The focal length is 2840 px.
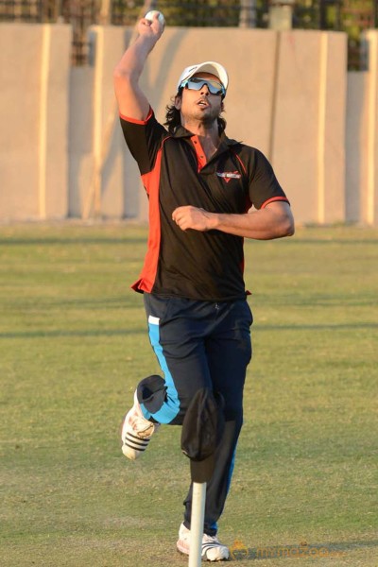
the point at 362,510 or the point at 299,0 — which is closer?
the point at 362,510

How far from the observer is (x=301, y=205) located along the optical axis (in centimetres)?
5434

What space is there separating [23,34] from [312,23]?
9604 millimetres

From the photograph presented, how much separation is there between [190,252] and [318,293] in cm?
2073

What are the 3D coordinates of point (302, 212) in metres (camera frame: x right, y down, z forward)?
(2.18, -1.37, 54.47)

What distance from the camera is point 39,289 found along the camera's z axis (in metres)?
32.8

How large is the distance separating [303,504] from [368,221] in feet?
136

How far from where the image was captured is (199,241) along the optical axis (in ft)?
39.5

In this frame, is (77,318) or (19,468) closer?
(19,468)

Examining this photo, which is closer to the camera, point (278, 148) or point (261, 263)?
point (261, 263)

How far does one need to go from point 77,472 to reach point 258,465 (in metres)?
1.04

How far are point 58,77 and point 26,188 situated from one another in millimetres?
2086

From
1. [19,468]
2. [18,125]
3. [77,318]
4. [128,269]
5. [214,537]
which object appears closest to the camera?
[214,537]

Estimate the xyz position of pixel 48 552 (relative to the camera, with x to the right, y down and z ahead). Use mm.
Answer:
(-604, 1157, 12242)

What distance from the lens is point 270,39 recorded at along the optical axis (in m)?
53.7

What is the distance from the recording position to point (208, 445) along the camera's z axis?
423 inches

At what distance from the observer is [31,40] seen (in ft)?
169

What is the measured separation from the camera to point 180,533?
12.2m

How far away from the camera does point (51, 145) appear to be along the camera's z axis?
51437mm

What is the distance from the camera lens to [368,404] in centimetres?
1944

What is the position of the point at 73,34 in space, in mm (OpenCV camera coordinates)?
(-2207, -4747, 54219)

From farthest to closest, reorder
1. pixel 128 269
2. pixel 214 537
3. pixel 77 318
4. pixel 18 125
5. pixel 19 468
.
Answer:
pixel 18 125, pixel 128 269, pixel 77 318, pixel 19 468, pixel 214 537

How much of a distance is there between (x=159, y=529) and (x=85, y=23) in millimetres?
45980
